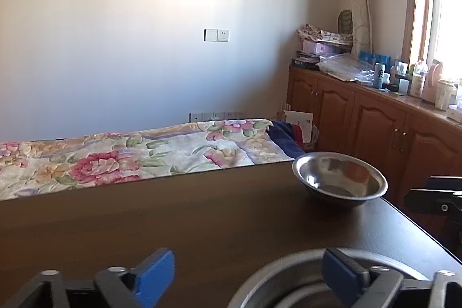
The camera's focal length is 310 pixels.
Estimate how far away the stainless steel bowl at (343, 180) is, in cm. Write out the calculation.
True size ≈ 13.1 cm
Edge pixels: (292, 167), (386, 191)
Apparent size = √((386 − 292)² + (191 − 167)²) = 97 px
Depth = focal length × true size / apparent size = 310 × 13.1 / 97 = 41.9 cm
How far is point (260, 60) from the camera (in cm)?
210.8
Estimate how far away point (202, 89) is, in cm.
205.5
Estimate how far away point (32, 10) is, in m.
1.322
